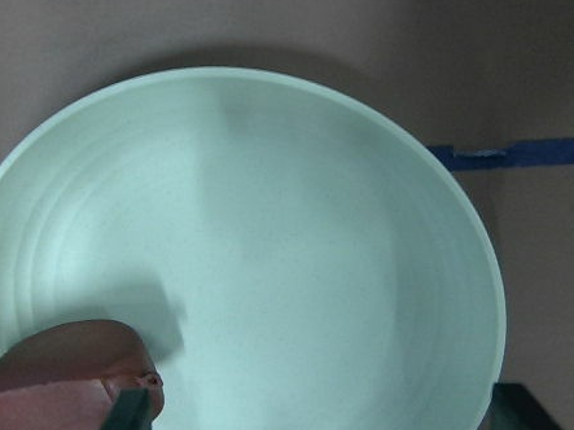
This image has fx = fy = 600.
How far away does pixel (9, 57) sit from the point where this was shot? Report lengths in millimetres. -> The depth is 210 mm.
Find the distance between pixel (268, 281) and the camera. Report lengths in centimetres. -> Estimated at 23.6 cm.
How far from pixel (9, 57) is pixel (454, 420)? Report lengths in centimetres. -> I get 21.2 cm.
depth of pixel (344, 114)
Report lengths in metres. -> Looks like 0.194 m.
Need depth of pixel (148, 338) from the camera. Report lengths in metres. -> It's roughly 0.245 m from the lens.
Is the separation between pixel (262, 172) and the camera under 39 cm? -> Yes.
